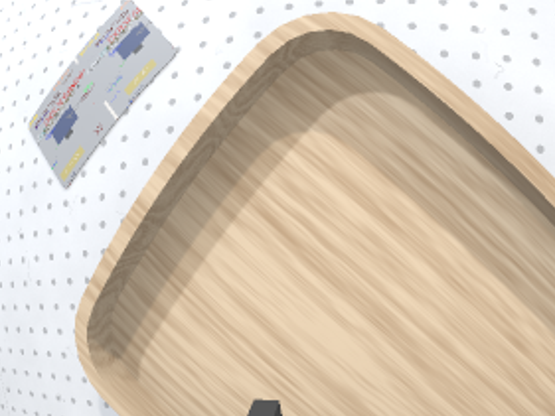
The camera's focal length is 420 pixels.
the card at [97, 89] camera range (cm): 19.7
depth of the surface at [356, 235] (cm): 15.6
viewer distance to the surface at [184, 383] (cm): 17.4
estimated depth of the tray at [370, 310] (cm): 15.3
